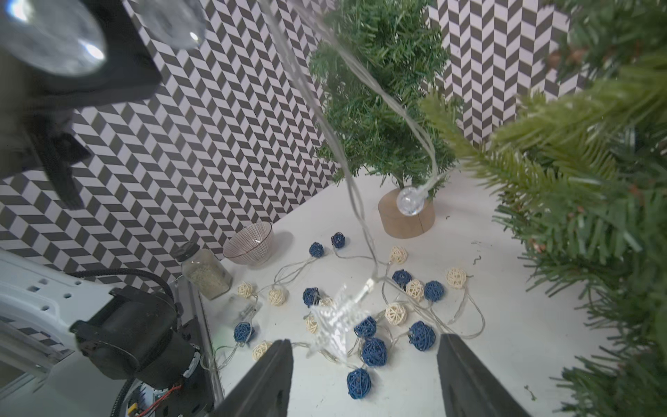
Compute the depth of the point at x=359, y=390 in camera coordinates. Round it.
Roughly 0.27 m from the viewpoint.

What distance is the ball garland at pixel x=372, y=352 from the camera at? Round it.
Around 0.29 m.

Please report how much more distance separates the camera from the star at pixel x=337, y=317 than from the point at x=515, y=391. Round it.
The star at pixel x=337, y=317 sits 0.13 m further back.

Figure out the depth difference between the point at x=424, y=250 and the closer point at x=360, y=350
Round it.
My estimate is 0.09 m.

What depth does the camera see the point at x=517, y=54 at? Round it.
Maybe 0.48 m.

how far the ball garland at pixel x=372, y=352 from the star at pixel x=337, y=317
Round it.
That's roughly 0.08 m.

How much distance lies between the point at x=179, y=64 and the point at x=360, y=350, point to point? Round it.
Roughly 0.64 m.

